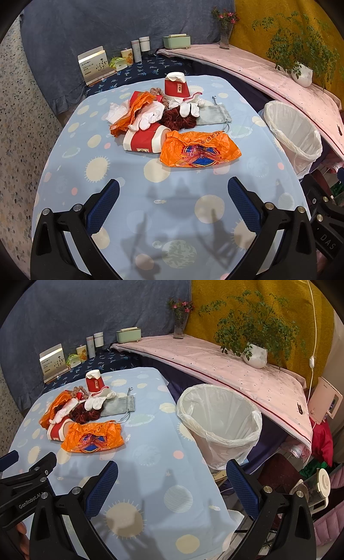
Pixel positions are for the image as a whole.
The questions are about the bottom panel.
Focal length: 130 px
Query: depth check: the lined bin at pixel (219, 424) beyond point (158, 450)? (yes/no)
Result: Yes.
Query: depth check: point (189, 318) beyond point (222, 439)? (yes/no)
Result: Yes.
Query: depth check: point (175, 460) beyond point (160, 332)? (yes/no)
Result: No.
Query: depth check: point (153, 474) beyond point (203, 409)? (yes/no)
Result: No.
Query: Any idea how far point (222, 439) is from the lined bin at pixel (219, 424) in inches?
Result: roughly 10.5 inches
